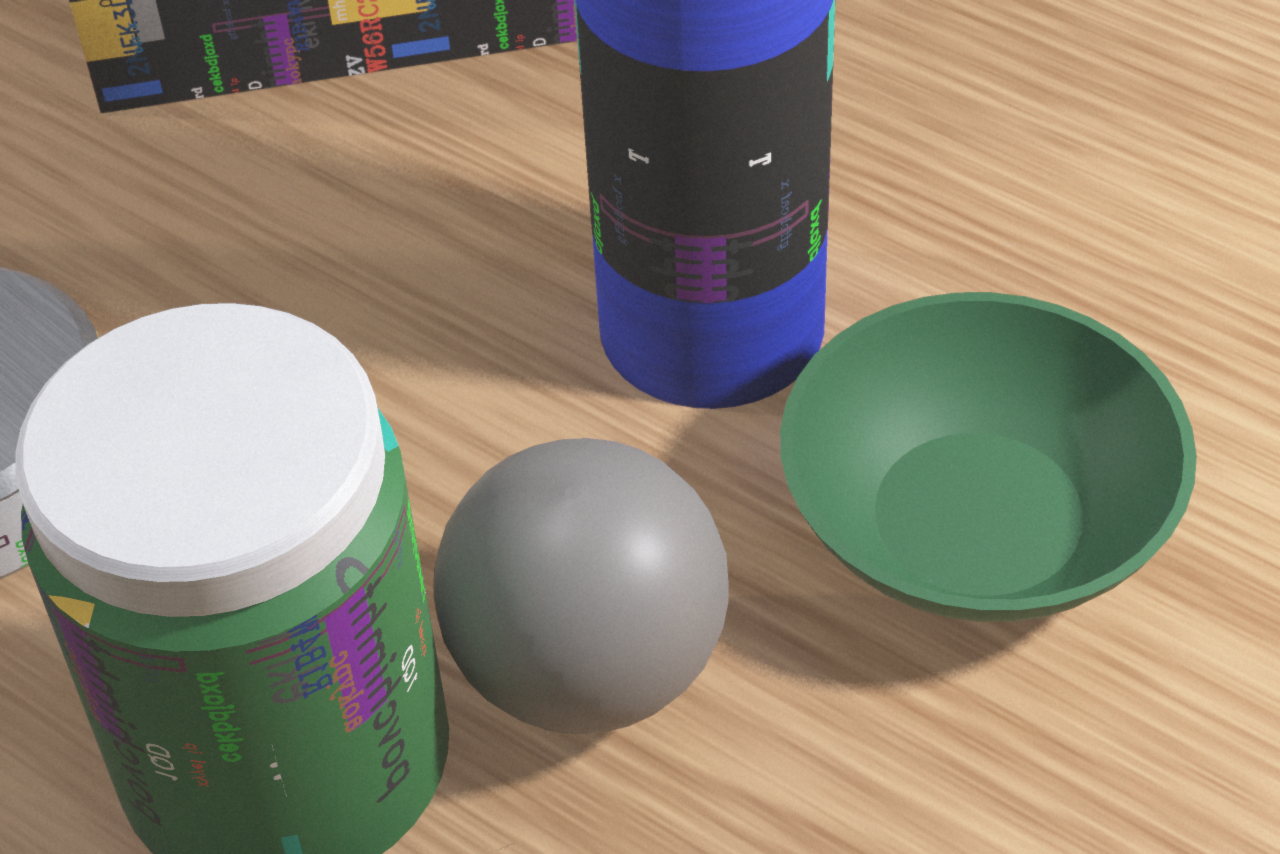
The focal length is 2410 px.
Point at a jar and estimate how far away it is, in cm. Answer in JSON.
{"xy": [236, 584], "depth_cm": 45.0}
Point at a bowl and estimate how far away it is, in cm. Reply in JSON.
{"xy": [987, 455], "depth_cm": 60.4}
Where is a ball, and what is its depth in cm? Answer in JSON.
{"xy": [581, 585], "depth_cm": 51.3}
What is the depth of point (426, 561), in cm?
59.4
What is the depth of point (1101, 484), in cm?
59.2
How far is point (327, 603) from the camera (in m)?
0.464
